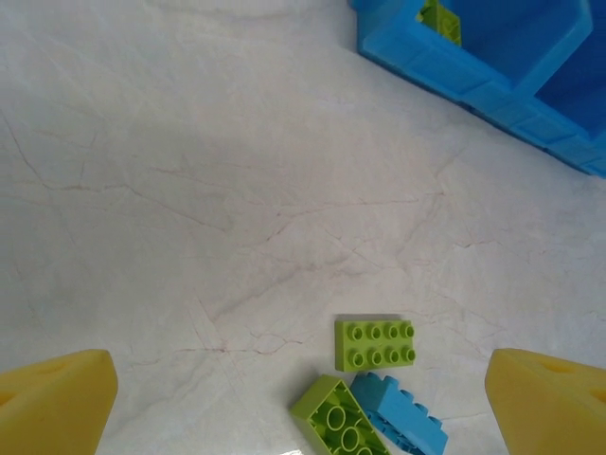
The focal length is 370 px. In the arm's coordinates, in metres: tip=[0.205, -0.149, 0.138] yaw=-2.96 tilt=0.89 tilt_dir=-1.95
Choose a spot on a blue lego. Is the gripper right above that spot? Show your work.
Blue lego: at (402, 419)
Going straight down, the gripper lands at: (170, 349)
Error right in the image ≈ 0.131 m
Error up in the image ≈ -0.043 m
Image right, in the arm's axes = (cos(yaw), sin(yaw)) = (cos(-2.96), sin(-2.96)) = (-0.984, -0.181)
Image up, in the arm's axes = (-sin(yaw), cos(yaw)) = (0.181, -0.984)
Move = error right · image right + error up · image up = 0.131 · (-0.984, -0.181) + (-0.043) · (0.181, -0.984) = (-0.137, 0.019) m
Goal = tip + move = (0.205, -0.149) + (-0.137, 0.019) = (0.068, -0.130) m
Distance to move = √((-0.137)² + 0.019²) = 0.138 m
Lined up (within 0.02 m)? 0.138 ≥ 0.02, so no
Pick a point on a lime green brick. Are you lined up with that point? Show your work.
Lime green brick: at (366, 345)
Going straight down, the gripper lands at: (170, 349)
Error right in the image ≈ 0.124 m
Error up in the image ≈ -0.001 m
Image right, in the arm's axes = (cos(yaw), sin(yaw)) = (cos(-2.96), sin(-2.96)) = (-0.984, -0.181)
Image up, in the arm's axes = (-sin(yaw), cos(yaw)) = (0.181, -0.984)
Move = error right · image right + error up · image up = 0.124 · (-0.984, -0.181) + (-0.001) · (0.181, -0.984) = (-0.122, -0.021) m
Goal = tip + move = (0.205, -0.149) + (-0.122, -0.021) = (0.083, -0.170) m
Distance to move = √((-0.122)² + (-0.021)²) = 0.124 m
Lined up (within 0.02 m)? 0.124 ≥ 0.02, so no
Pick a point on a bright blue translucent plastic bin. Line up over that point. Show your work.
Bright blue translucent plastic bin: at (526, 70)
Going straight down, the gripper lands at: (170, 349)
Error right in the image ≈ 0.253 m
Error up in the image ≈ 0.217 m
Image right, in the arm's axes = (cos(yaw), sin(yaw)) = (cos(-2.96), sin(-2.96)) = (-0.984, -0.181)
Image up, in the arm's axes = (-sin(yaw), cos(yaw)) = (0.181, -0.984)
Move = error right · image right + error up · image up = 0.253 · (-0.984, -0.181) + 0.217 · (0.181, -0.984) = (-0.210, -0.259) m
Goal = tip + move = (0.205, -0.149) + (-0.210, -0.259) = (-0.005, -0.408) m
Distance to move = √((-0.210)² + (-0.259)²) = 0.333 m
Lined up already (within 0.02 m)? 0.333 ≥ 0.02, so no
